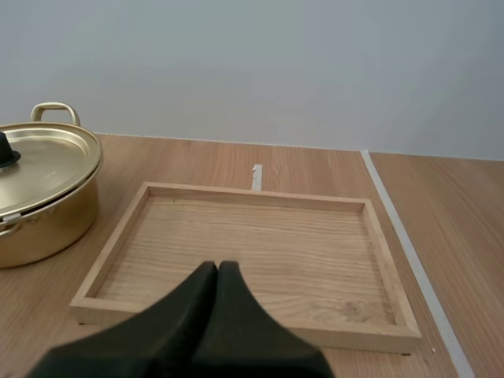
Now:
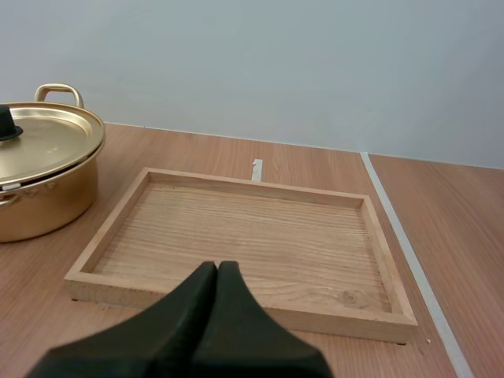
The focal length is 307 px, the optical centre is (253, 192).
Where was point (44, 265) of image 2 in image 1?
[50, 289]
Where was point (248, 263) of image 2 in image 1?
[250, 277]
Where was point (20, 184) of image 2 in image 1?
[21, 214]
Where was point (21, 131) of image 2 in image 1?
[19, 155]
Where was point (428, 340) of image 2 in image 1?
[433, 349]
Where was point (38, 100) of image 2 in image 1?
[34, 120]
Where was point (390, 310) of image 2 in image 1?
[393, 321]
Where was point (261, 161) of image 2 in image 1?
[260, 166]
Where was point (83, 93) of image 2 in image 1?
[80, 106]
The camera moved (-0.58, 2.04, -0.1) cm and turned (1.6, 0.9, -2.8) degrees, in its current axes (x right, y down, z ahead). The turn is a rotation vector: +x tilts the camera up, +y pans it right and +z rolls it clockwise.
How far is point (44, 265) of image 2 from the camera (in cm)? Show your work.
Same point in image 1: (50, 289)
Lens distortion: small
With the camera's turn undone = (50, 289) rotated by (-1.6, -0.9, 2.8) degrees = (36, 289)
Shift in y = 289 - 265 = 24 px
Pixels from centre = 289 - 192 = 97 px
Depth = (focal length * move down - pixels from centre * move ahead) / shift = (307 * 2.04 - 97 * (-0.1)) / 24 = (626.28 - (-9.7)) / 24 = 635.98 / 24 = 26.5 cm
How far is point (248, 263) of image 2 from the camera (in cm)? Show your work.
Same point in image 1: (250, 277)
Lens distortion: small
With the camera's turn undone = (250, 277) rotated by (-1.6, -0.9, 2.8) degrees = (241, 286)
Shift in y = 286 - 263 = 23 px
Pixels from centre = 286 - 192 = 94 px
Depth = (focal length * move down - pixels from centre * move ahead) / shift = (307 * 2.04 - 94 * (-0.1)) / 23 = (626.28 - (-9.4)) / 23 = 635.68 / 23 = 27.6 cm
